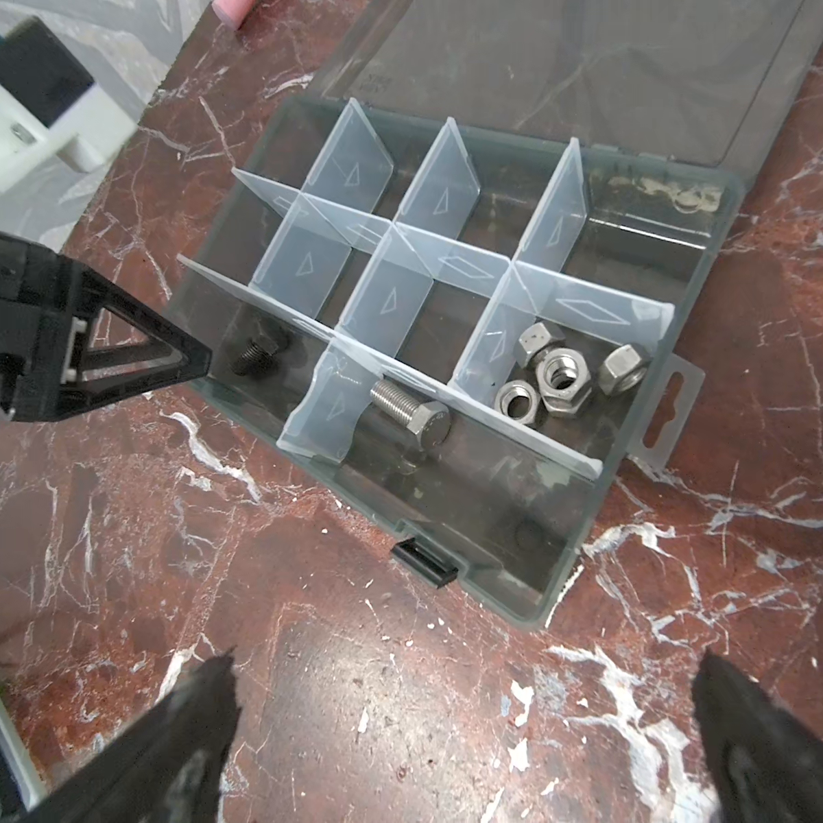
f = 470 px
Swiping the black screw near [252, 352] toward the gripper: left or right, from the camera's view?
right
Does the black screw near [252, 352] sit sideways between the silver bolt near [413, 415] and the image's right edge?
no
